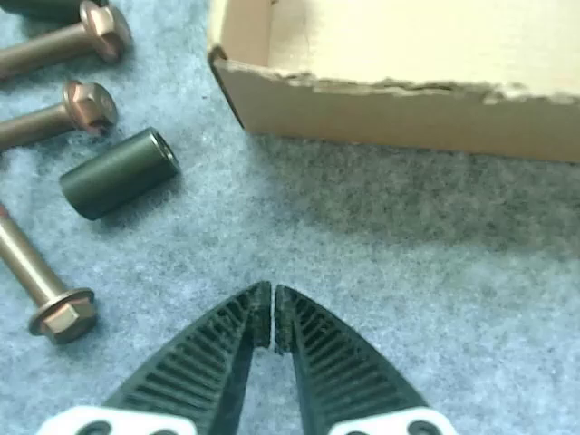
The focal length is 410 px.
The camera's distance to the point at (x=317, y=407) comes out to 8 centimetres.
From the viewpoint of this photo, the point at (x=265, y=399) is 13 centimetres away.
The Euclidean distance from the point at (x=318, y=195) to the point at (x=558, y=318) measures 9 centimetres.
